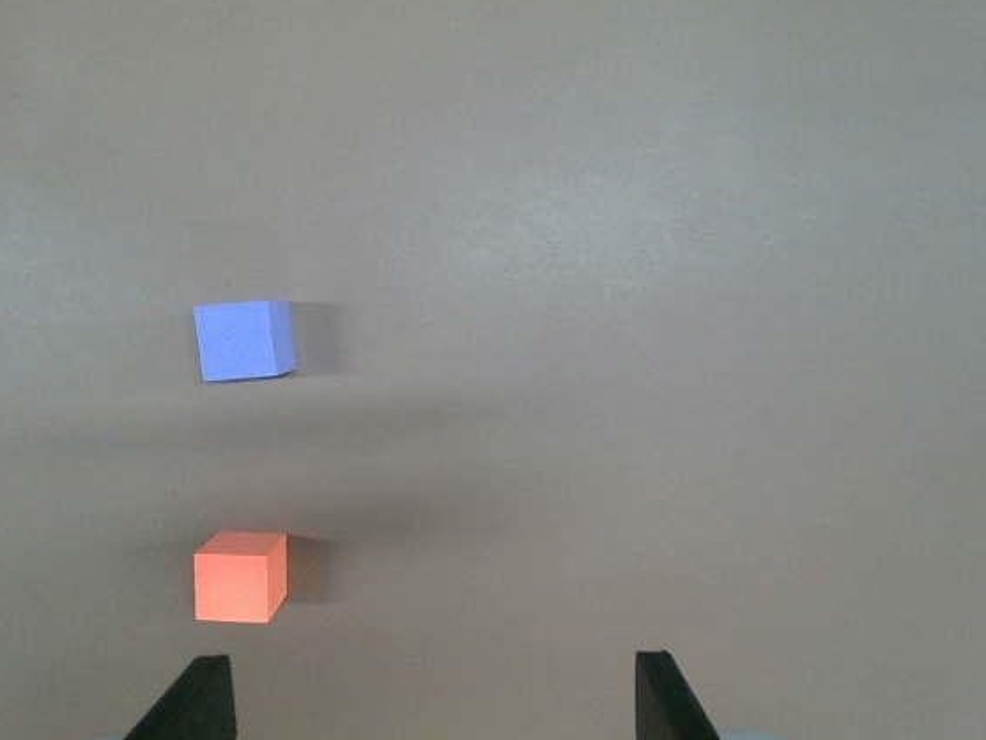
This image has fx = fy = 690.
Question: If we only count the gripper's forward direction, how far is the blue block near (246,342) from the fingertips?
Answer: 15.2 in

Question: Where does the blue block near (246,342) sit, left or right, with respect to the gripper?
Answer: Left

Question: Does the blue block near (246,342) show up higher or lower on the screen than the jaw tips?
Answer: Higher

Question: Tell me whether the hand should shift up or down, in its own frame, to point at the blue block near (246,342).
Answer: Up

